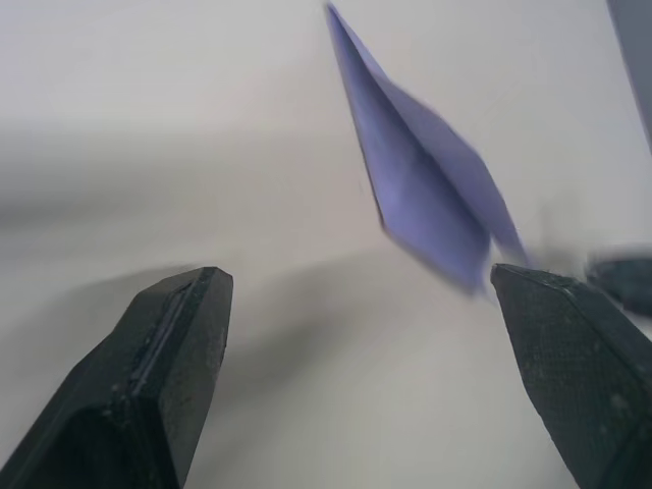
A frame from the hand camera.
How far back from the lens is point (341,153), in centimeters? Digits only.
17.7
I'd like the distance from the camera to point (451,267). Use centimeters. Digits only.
20.2
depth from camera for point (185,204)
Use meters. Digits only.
0.125
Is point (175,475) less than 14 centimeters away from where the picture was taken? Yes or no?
yes
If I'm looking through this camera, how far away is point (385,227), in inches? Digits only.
7.1
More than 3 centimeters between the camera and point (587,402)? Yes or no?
yes
